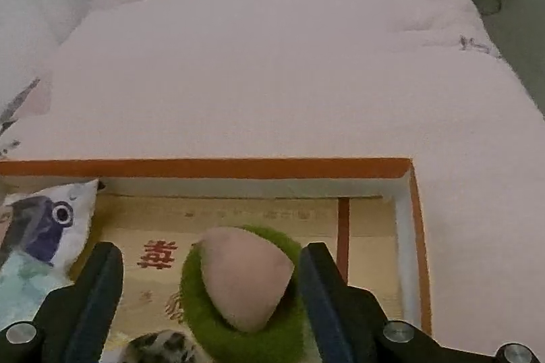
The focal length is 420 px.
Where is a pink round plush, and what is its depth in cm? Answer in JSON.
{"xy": [245, 270], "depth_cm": 17.4}
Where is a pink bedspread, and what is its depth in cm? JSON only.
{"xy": [256, 54], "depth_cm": 38.4}
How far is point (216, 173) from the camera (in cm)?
24.0
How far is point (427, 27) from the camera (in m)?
0.365
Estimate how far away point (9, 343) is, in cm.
7.0
